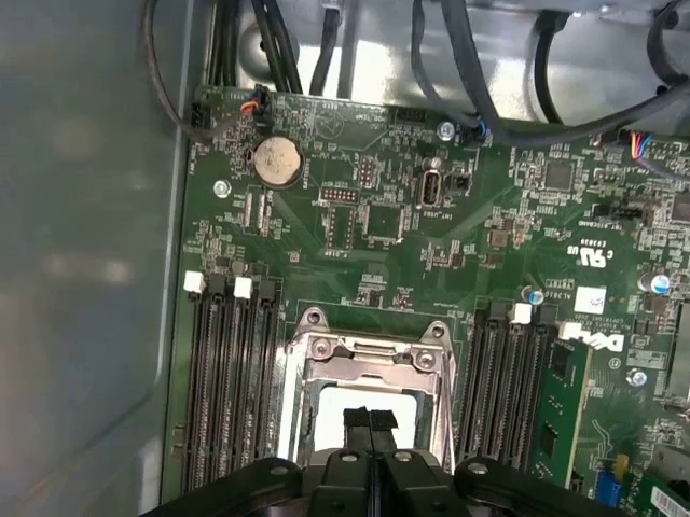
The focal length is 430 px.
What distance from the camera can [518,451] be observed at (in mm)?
196

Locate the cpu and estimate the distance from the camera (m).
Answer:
(322, 421), 0.190 m

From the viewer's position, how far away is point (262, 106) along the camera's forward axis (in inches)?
6.80

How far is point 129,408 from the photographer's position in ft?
0.549

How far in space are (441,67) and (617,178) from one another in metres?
0.094

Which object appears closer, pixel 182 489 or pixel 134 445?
pixel 134 445

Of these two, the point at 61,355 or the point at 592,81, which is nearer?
the point at 61,355

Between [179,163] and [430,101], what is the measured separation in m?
0.118

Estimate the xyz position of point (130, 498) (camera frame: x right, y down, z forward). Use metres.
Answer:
(-0.093, 0.102, 0.183)

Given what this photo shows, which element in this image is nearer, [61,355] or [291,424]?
[61,355]

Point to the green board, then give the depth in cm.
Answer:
(357, 226), 19.2 cm

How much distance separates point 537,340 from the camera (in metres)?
0.189

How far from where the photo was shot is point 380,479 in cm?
11.6

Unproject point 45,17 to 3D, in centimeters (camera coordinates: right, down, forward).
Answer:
(-7.1, -5.8, 10.0)

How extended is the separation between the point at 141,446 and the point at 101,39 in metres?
0.157

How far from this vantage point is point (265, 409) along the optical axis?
19.7cm

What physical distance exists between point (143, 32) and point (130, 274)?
0.085 m

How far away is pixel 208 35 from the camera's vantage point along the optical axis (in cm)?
19.8

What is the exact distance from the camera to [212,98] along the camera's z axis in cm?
18.8
